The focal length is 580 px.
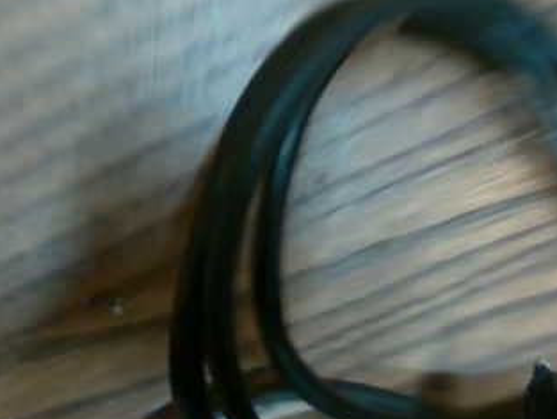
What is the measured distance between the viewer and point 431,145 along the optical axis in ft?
0.407

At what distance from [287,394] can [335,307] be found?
0.021m

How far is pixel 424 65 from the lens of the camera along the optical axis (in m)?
0.123

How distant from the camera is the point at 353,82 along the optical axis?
121 millimetres

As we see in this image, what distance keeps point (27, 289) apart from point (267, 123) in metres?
0.058

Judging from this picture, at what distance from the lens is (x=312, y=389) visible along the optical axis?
123 mm

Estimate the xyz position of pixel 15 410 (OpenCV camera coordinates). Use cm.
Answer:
(-5.3, 4.0, 11.4)

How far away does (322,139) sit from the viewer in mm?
121

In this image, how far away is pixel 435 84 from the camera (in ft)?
0.406

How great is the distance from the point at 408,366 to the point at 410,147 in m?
0.047

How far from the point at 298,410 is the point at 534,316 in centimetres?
5.5

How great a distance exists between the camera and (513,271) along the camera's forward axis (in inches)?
5.03

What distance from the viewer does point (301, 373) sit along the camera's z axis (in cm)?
12.2

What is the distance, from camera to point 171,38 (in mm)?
116

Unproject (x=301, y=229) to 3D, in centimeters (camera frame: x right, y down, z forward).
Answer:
(0.5, 0.4, 12.1)

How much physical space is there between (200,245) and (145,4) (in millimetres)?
50

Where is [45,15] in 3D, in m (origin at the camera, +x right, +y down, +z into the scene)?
(-0.047, -0.039, 0.112)

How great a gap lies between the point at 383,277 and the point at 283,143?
3.5 centimetres
